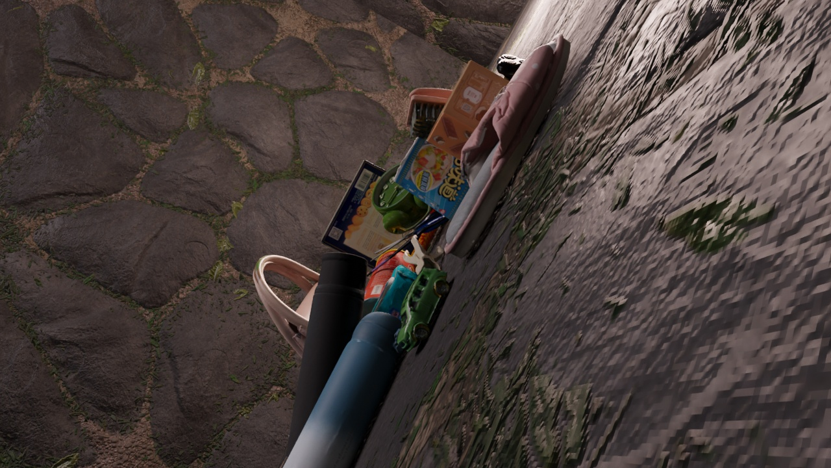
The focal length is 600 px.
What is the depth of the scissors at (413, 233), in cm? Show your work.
Opposite edges: (380, 254), (438, 212)
Physical size parallel to the image plane: about 11.9 cm
Apparent size = sqrt((438 - 380)^2 + (254 - 212)^2) = 72 px
Depth = focal length * physical size / apparent size = 600 * 11.9 / 72 = 99.2 cm
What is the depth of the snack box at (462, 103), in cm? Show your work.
Opposite edges: (489, 69), (444, 150)
Physical size parallel to the image plane: about 12.0 cm
Apparent size = sqrt((489 - 444)^2 + (150 - 69)^2) = 93 px
Depth = focal length * physical size / apparent size = 600 * 12.0 / 93 = 77.4 cm
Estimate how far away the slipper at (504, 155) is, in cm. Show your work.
Opposite edges: (562, 35), (444, 253)
Physical size parallel to the image plane: about 26.0 cm
Apparent size = sqrt((562 - 444)^2 + (253 - 35)^2) = 248 px
Depth = focal length * physical size / apparent size = 600 * 26.0 / 248 = 62.9 cm
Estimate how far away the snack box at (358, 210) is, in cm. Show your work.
Opposite edges: (382, 168), (339, 251)
Physical size parallel to the image plane: about 18.1 cm
Apparent size = sqrt((382 - 339)^2 + (251 - 168)^2) = 93 px
Depth = focal length * physical size / apparent size = 600 * 18.1 / 93 = 116.8 cm
